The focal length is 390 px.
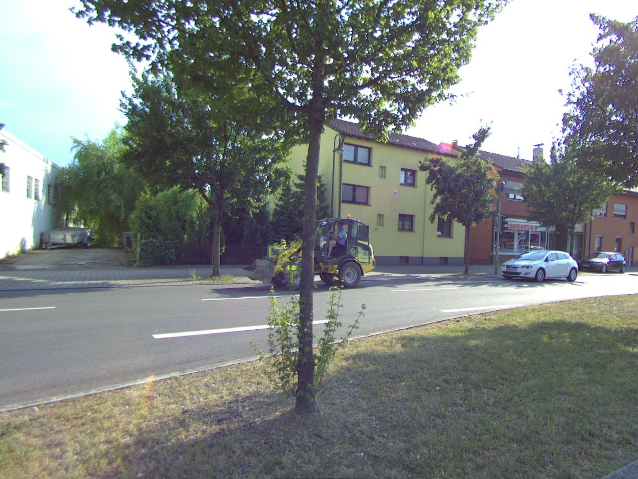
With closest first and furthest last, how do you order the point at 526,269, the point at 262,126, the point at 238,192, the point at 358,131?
the point at 262,126 → the point at 358,131 → the point at 238,192 → the point at 526,269

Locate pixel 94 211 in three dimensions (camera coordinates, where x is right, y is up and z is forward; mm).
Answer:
(-13834, 1656, 24480)

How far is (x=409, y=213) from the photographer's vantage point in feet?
82.1

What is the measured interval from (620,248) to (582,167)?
36.9 meters

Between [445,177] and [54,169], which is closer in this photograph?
[445,177]

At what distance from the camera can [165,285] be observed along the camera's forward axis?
39.2 feet

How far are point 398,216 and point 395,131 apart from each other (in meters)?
24.7

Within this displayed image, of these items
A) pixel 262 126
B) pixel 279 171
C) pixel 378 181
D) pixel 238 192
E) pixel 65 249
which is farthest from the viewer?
pixel 378 181

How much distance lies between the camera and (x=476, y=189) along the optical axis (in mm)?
20714

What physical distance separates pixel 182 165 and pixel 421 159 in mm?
12456

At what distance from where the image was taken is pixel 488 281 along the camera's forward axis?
16.0 metres

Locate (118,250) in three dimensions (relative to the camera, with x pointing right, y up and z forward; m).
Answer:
(-10.55, -0.56, 20.89)

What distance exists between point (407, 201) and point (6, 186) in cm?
2024

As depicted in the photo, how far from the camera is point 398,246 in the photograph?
24343 mm

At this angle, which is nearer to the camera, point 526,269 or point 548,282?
point 548,282

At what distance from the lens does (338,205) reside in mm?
21959

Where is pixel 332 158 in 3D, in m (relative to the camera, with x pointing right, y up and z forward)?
(0.76, 4.37, 22.02)

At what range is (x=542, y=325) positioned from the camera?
683cm

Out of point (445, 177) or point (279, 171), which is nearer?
point (279, 171)

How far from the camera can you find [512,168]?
2884cm

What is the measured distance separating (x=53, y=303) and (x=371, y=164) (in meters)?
18.0

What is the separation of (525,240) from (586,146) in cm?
3232

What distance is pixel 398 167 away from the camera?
24145 mm
